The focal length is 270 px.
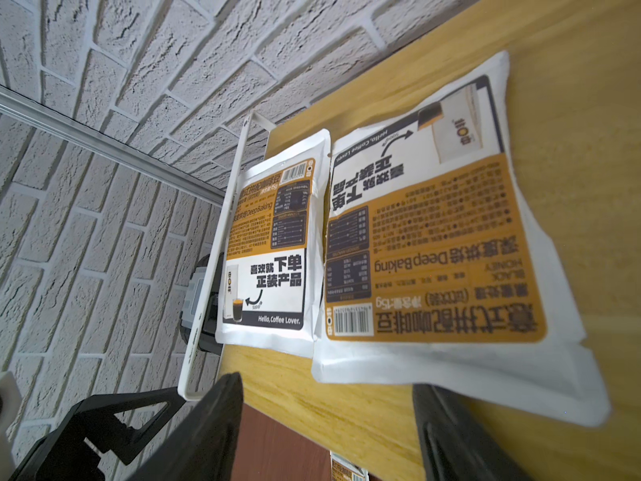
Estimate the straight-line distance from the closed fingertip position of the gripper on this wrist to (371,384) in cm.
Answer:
2.6

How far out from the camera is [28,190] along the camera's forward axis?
0.55 meters

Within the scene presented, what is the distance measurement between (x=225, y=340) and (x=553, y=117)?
19.9 centimetres

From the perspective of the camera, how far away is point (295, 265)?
0.15m

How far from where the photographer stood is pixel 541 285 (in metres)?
0.08

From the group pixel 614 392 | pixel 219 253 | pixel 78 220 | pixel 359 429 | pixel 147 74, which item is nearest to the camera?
pixel 614 392

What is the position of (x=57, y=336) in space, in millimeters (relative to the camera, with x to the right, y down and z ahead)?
(-529, 181, 564)

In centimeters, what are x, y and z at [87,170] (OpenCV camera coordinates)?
(-51.0, -14.3, 60.8)

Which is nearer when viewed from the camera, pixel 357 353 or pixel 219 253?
pixel 357 353

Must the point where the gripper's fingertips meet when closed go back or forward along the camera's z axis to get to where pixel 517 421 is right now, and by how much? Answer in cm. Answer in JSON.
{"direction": "back", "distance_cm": 1.9}

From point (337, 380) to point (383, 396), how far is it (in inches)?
0.85

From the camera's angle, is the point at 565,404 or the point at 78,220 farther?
the point at 78,220

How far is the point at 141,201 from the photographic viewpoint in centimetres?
67.7

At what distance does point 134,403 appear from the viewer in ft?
0.81

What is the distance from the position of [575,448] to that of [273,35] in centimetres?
36.9

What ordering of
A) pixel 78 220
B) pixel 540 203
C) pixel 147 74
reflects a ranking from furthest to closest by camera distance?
pixel 78 220 > pixel 147 74 > pixel 540 203

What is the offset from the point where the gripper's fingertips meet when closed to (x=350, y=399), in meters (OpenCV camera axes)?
(0.010, 0.016, 0.023)

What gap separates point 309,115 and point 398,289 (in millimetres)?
156

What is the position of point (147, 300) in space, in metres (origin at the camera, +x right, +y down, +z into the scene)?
(-0.420, 0.137, 0.676)

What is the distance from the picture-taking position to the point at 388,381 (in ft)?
0.34

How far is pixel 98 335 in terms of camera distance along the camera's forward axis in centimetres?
61.0

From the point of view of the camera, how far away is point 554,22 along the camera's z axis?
0.322 ft

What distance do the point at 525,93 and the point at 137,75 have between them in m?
0.50

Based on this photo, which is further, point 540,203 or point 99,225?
point 99,225

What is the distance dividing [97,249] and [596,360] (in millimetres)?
786

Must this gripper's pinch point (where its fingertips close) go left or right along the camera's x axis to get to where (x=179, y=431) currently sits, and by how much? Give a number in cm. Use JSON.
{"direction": "left", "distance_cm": 4.1}

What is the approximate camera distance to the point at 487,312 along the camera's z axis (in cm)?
8.5
